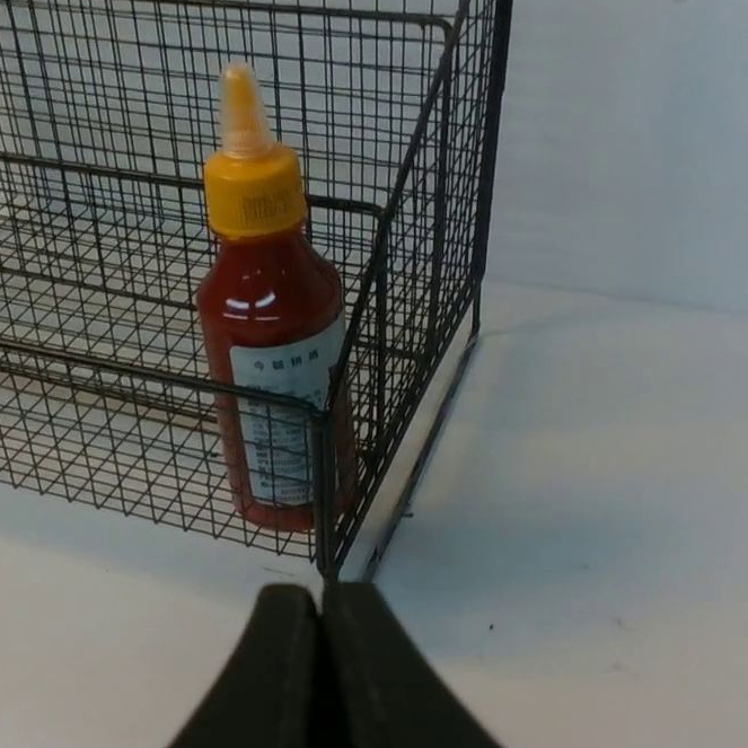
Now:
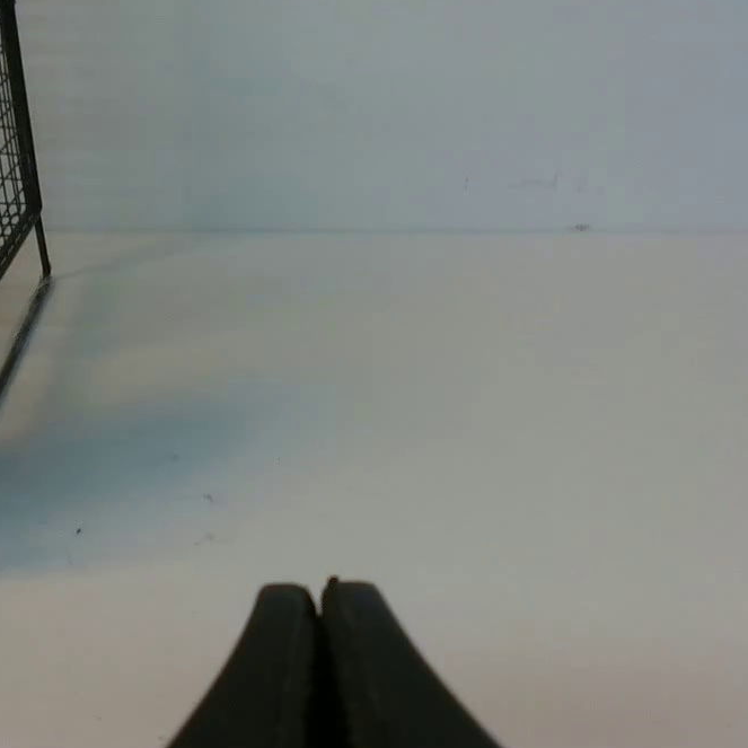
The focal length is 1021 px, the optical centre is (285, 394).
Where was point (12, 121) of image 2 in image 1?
[477, 199]
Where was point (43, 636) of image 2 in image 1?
hidden
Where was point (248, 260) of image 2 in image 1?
[678, 344]
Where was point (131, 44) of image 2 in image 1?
[599, 121]
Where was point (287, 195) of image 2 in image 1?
[731, 280]
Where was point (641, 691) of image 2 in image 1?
out of view
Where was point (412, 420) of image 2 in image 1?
out of view
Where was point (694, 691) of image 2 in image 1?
out of view
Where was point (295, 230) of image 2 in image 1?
[732, 314]
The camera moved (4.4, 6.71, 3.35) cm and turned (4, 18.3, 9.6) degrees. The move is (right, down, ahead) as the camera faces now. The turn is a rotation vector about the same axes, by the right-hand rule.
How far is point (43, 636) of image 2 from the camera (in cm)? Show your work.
Same point in image 1: hidden, so can't triangulate
Depth ≈ 33.2 cm
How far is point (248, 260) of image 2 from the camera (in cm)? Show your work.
Same point in image 1: (678, 344)
Lens distortion: small
With the camera's turn undone = (678, 344) rotated by (-4, -18.3, -9.6) degrees = (328, 382)
Disparity in y = 382 - 260 = 122 px
Pixels from centre = 382 - 394 = -12 px
Depth = (focal length * move down - pixels from centre * move ahead) / disparity = (1021 * 6.71 - (-12) * 3.35) / 122 = (6850.91 - (-40.2)) / 122 = 6891.11 / 122 = 56.5 cm
